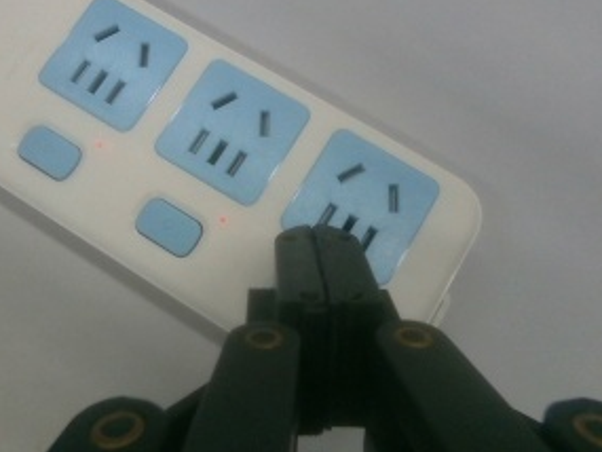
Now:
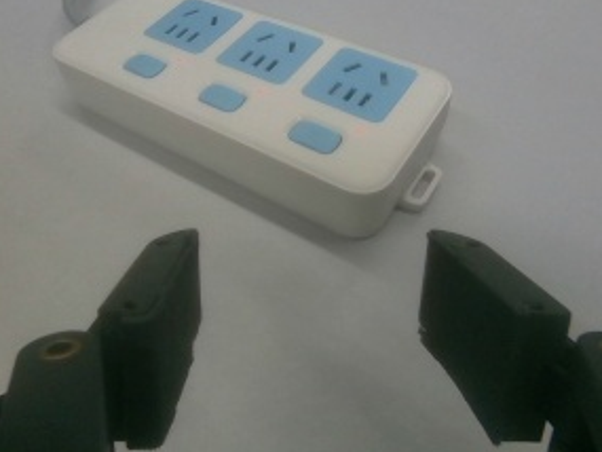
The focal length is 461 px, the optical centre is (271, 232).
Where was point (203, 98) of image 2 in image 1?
[142, 227]
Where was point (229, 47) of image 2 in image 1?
[171, 119]
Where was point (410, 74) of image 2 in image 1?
[430, 189]
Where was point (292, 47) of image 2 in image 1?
[265, 124]
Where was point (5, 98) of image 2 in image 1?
out of view
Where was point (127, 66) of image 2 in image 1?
[24, 152]
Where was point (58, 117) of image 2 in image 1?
out of view
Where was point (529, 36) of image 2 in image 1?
[593, 37]
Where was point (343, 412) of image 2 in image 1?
out of view
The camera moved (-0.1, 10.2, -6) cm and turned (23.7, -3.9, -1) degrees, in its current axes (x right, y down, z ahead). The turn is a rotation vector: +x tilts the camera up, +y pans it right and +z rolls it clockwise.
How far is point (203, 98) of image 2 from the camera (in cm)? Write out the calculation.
Same point in image 1: (142, 227)
Lens distortion: small
With the camera's turn undone = (142, 227) rotated by (-23.7, 3.9, 1) degrees = (165, 425)
Shift in y = 425 - 98 = 327 px
Pixels from centre = 425 - 232 = 193 px
Depth = (focal length * move down - pixels from centre * move ahead) / shift = (461 * 10.2 - 193 * (-6)) / 327 = (4702.2 - (-1158)) / 327 = 5860.2 / 327 = 17.9 cm
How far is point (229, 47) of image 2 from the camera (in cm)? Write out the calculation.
Same point in image 1: (171, 119)
Lens distortion: small
With the camera's turn undone = (171, 119) rotated by (-23.7, 3.9, 1) degrees = (205, 312)
Shift in y = 312 - 47 = 265 px
Pixels from centre = 312 - 232 = 80 px
Depth = (focal length * move down - pixels from centre * move ahead) / shift = (461 * 10.2 - 80 * (-6)) / 265 = (4702.2 - (-480)) / 265 = 5182.2 / 265 = 19.6 cm
